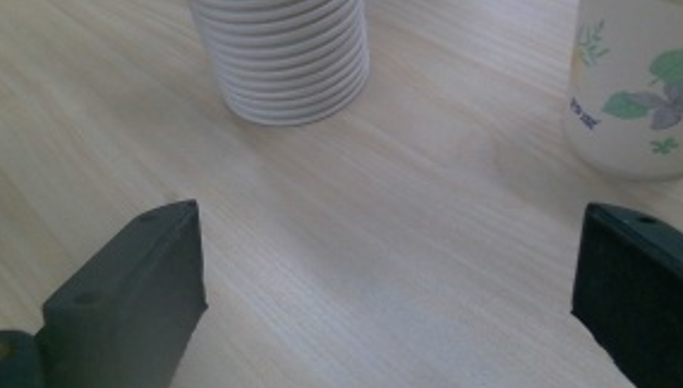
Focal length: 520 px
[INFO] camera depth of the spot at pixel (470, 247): 7.1 in
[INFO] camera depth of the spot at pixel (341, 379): 6.2 in
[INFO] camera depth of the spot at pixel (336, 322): 6.7 in
